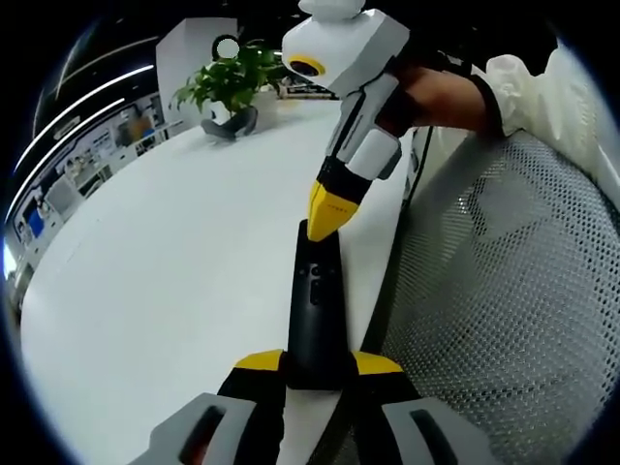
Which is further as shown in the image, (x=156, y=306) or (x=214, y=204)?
(x=214, y=204)

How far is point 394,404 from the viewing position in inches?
2.08

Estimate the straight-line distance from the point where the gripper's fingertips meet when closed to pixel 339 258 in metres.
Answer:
0.062

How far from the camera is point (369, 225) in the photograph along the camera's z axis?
21.7 centimetres

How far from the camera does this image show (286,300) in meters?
0.159

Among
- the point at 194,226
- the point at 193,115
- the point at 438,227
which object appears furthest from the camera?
the point at 193,115

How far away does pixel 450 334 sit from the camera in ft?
0.348

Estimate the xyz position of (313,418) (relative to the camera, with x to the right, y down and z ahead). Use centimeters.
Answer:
(-0.4, 10.7, 9.6)

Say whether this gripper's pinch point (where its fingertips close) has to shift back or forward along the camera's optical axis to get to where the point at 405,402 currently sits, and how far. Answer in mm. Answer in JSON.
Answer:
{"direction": "back", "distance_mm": 71}

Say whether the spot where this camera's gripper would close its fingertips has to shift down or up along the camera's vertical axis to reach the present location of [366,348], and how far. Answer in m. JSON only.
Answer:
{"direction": "down", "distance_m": 0.020}

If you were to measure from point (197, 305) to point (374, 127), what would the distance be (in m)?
0.192

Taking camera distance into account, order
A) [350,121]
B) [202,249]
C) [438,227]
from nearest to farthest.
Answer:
1. [350,121]
2. [438,227]
3. [202,249]

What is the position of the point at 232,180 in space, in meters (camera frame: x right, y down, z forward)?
(-0.146, -0.112, 0.306)

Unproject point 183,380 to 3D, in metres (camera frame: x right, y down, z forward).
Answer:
(-0.104, 0.101, 0.106)

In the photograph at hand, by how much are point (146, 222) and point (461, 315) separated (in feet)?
1.341

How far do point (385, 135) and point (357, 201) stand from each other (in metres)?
0.050

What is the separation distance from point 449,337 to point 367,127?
14.0 centimetres

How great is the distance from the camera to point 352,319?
0.470 ft

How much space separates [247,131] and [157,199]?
34.5 centimetres

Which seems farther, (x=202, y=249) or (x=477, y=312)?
(x=202, y=249)

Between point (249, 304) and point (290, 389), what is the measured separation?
3.02 inches

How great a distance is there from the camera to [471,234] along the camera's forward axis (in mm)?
128

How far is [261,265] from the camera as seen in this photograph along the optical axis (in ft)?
0.604

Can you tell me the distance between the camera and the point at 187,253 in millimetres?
196

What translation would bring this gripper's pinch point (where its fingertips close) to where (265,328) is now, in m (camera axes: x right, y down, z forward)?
(-0.038, 0.011, 0.018)

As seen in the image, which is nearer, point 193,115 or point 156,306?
point 156,306

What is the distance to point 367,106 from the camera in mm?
104
